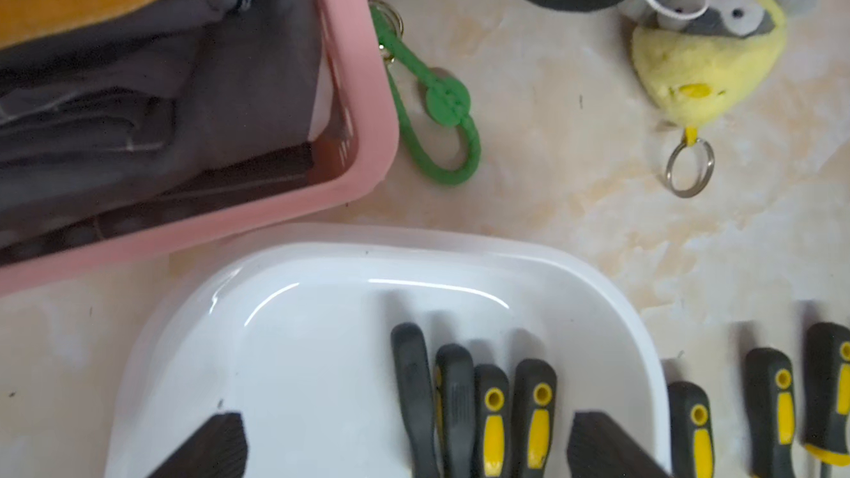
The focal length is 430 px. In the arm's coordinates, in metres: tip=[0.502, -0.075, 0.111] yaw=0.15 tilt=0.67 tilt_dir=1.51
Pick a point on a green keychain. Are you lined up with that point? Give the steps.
Green keychain: at (437, 106)
Spot straight below the gripper: (370, 357)
Gap right in the picture ≈ 0.030 m
Gap up in the picture ≈ 0.106 m
Picture right, in the arm's axes = (cos(yaw), sin(yaw)) = (cos(0.15), sin(0.15)) = (0.989, 0.149)
Picture up, in the arm's axes = (-sin(yaw), cos(yaw)) = (-0.149, 0.989)
Move = gap right × picture right + gap up × picture up = 0.030 × (0.989, 0.149) + 0.106 × (-0.149, 0.989) = (0.014, 0.109) m
New position = tip + move = (0.502, -0.075) + (0.014, 0.109) = (0.516, 0.034) m
Length of the move = √(0.014² + 0.109²) = 0.110 m
Lined up (within 0.02 m)? 0.110 ≥ 0.02, so no
